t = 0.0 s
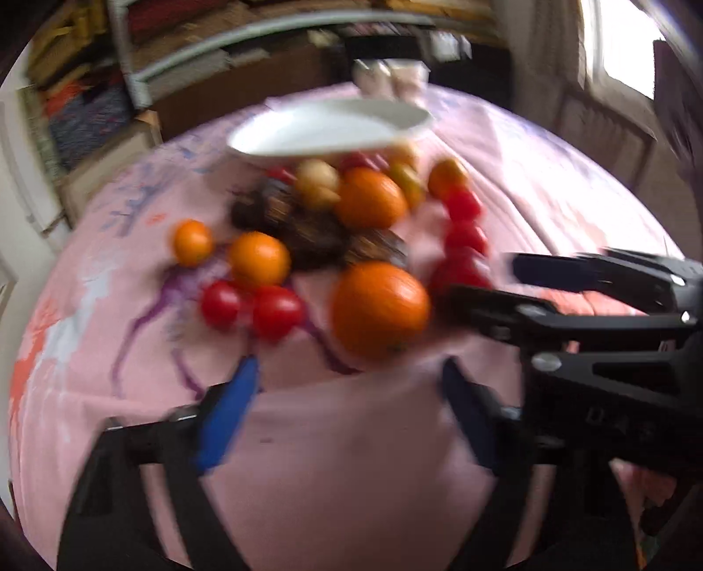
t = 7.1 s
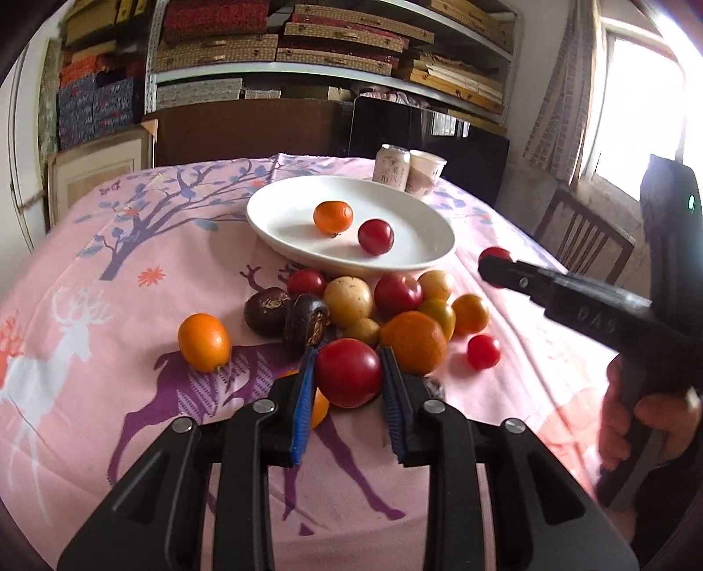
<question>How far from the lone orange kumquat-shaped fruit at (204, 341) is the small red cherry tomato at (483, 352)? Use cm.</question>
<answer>Estimated: 20.2 cm.</answer>
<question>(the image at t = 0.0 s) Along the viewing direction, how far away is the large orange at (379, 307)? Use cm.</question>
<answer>About 10.6 cm.</answer>
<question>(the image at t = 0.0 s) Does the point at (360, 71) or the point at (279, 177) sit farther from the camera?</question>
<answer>The point at (360, 71) sits farther back.</answer>
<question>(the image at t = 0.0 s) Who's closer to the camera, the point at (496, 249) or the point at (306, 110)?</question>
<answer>The point at (496, 249), by the look of it.</answer>
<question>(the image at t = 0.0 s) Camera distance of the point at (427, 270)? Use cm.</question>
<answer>About 16.4 cm.</answer>
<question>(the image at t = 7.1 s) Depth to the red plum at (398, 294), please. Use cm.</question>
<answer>That's 21.0 cm.</answer>
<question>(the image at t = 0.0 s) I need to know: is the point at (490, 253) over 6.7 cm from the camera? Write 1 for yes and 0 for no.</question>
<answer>1</answer>
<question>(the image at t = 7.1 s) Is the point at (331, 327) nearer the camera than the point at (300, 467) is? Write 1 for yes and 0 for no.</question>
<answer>0</answer>
